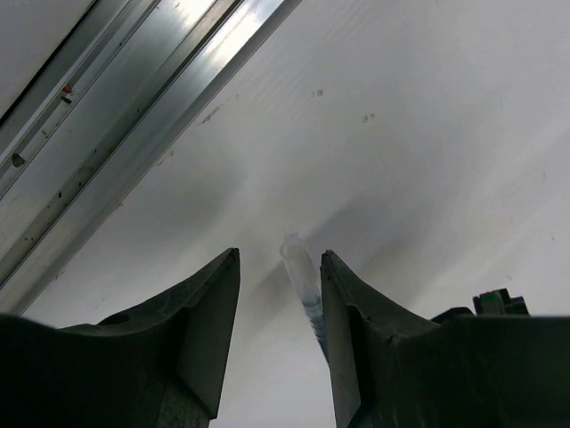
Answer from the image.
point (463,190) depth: 29.9 centimetres.
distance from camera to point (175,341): 7.1 centimetres.
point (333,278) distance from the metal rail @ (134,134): 14.1 centimetres.
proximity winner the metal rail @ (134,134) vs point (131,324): Point (131,324).
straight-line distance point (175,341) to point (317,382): 34.0 centimetres.
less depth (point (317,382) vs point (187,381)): Point (187,381).
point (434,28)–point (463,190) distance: 13.9 centimetres.
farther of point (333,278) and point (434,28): Point (434,28).
